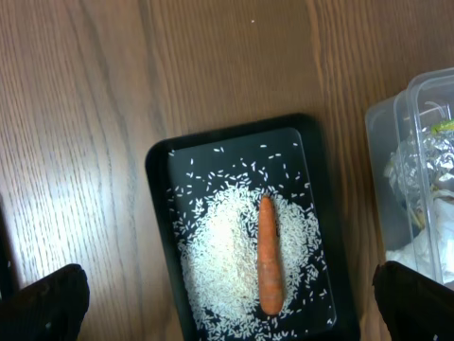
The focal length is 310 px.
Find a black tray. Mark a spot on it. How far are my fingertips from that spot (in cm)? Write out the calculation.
Where the fingertips would meet: pixel (226, 280), depth ≈ 9.5 cm
Black tray: pixel (159, 190), depth ≈ 34.7 cm
Forward = object depth - fingertip depth = 34.7 - 9.5 = 25.2 cm
Right of the fingertips ≈ -7.8 cm
Down from the fingertips ≈ -1.2 cm
Straight-line distance = √(forward² + right² + down²) = √(25.2² + (-7.8)² + (-1.2)²) = 26.4 cm
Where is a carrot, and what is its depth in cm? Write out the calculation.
Pixel: (270, 256)
Edge pixels: (265, 195), (272, 315)
Apparent size = √((272 - 265)² + (315 - 195)²) = 120 px
True size ≈ 13.8 cm
Depth = focal length × true size / apparent size = 310 × 13.8 / 120 = 35.6 cm
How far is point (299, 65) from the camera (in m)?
0.365
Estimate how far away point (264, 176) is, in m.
0.359
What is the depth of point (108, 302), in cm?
34.9
